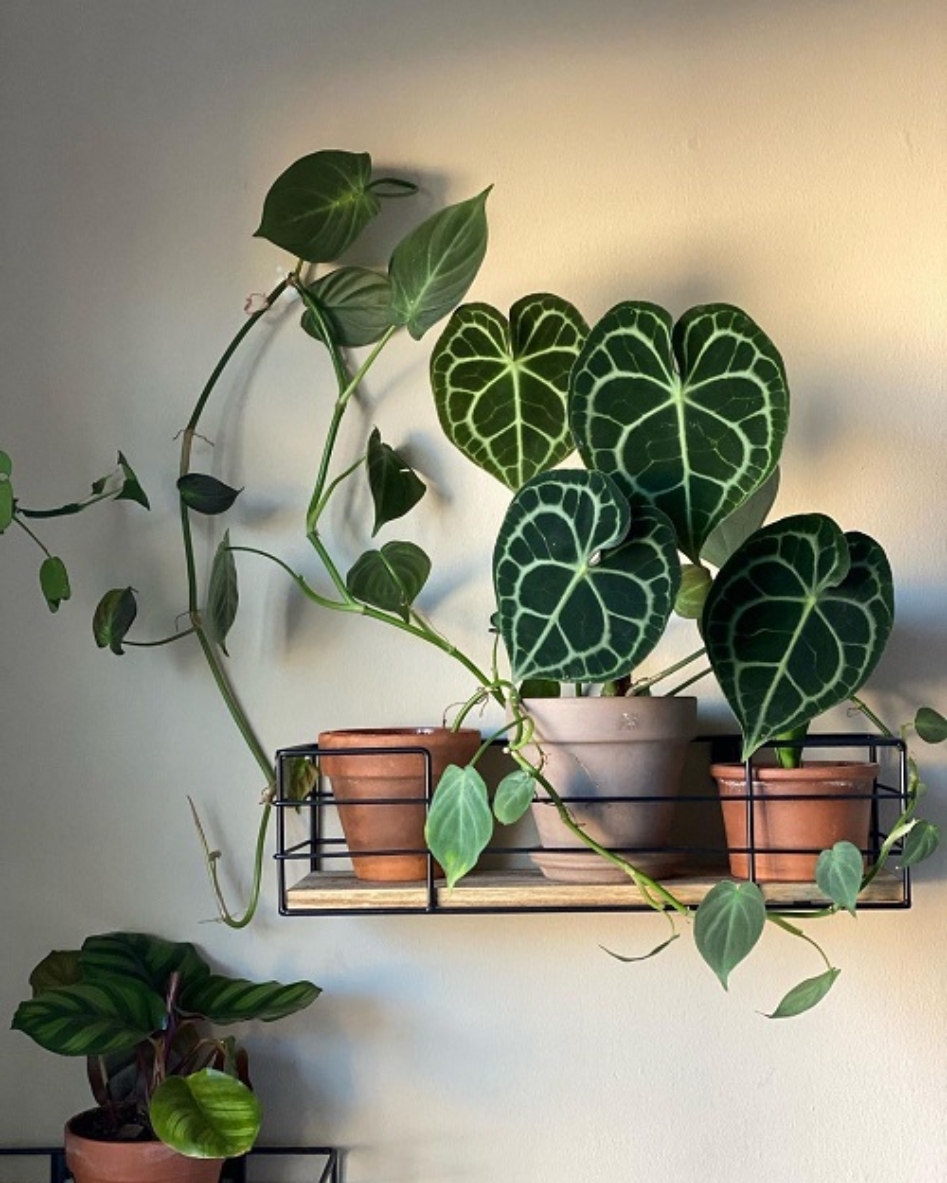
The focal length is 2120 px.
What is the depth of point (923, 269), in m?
1.502
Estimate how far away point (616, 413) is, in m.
1.319
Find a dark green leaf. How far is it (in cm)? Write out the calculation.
Pixel: (438, 265)
Edge pixels: (402, 324), (485, 190)
Apparent size = √((485 − 402)² + (324 − 190)²) = 158 px
Physical size ≈ 10.5 cm
Depth = focal length × physical size ÷ apparent size = 2120 × 10.5 ÷ 158 = 140.9 cm
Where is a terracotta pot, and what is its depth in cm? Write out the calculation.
Pixel: (610, 771)
Edge pixels: (589, 881), (629, 699)
Apparent size = √((629 − 589)² + (881 − 699)²) = 186 px
Physical size ≈ 12.1 cm
Depth = focal length × physical size ÷ apparent size = 2120 × 12.1 ÷ 186 = 137.9 cm
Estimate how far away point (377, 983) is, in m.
1.504
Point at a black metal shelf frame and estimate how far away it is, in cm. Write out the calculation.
Pixel: (724, 750)
Edge pixels: (281, 847), (906, 801)
Apparent size = √((906 − 281)² + (847 − 801)²) = 627 px
Physical size ≈ 43.9 cm
Depth = focal length × physical size ÷ apparent size = 2120 × 43.9 ÷ 627 = 148.4 cm
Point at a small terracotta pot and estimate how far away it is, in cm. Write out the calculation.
Pixel: (387, 794)
Edge pixels: (368, 879), (406, 727)
Apparent size = √((406 − 368)² + (879 − 727)²) = 157 px
Physical size ≈ 10.4 cm
Depth = focal length × physical size ÷ apparent size = 2120 × 10.4 ÷ 157 = 140.4 cm
